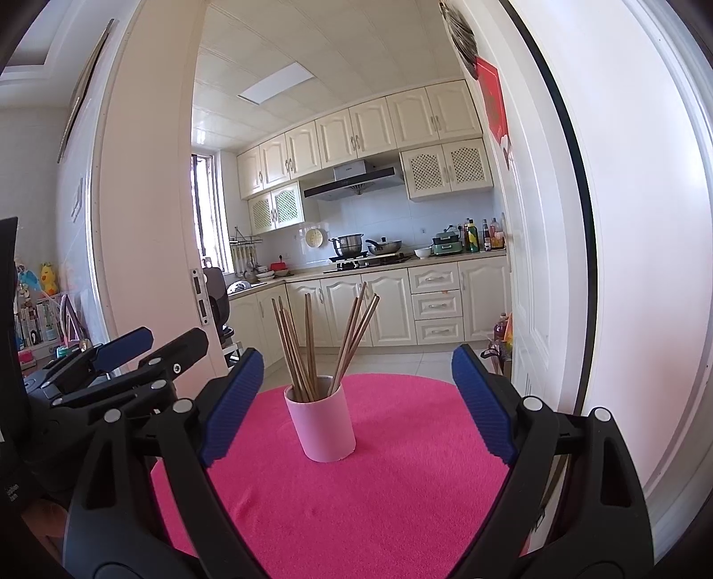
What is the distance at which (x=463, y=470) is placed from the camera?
0.829 ft

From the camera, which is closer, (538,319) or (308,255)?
(538,319)

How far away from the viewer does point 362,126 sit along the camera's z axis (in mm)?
2214

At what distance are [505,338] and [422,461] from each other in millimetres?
1585

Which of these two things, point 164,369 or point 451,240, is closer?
point 164,369

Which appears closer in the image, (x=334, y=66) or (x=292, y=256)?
(x=334, y=66)

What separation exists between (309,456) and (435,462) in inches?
6.80

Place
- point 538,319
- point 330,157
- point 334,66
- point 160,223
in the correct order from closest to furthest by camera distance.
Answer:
point 160,223
point 538,319
point 334,66
point 330,157

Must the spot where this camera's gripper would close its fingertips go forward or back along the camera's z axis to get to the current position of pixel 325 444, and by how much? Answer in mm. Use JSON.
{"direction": "forward", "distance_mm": 182}

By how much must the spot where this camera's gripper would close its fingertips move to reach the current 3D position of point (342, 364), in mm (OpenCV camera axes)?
(-22, 76, 205)

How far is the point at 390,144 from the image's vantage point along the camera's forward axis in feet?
7.110

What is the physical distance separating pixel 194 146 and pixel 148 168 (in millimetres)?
2462

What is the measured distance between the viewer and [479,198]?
2.228 metres

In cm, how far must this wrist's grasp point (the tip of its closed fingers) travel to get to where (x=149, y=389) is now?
9.7

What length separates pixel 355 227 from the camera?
9.058 ft

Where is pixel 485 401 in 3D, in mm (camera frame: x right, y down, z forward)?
(43, 44, 80)

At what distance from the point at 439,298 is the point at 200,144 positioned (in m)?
2.741

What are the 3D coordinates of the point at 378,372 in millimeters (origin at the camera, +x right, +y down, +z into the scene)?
(149, 751, 2035)

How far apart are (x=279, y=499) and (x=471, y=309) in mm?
2017

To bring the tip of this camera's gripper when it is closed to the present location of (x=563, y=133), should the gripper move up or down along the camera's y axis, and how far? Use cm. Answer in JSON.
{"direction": "up", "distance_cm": 25.4}

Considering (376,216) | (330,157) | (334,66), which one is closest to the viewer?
(334,66)

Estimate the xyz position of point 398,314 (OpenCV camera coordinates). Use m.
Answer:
(0.329, 0.329, 2.246)

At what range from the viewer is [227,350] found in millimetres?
1031

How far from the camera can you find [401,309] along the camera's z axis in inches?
87.61

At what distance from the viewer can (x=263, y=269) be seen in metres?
3.018

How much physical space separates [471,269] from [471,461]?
186.1 cm

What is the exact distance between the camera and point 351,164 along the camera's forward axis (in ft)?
7.739
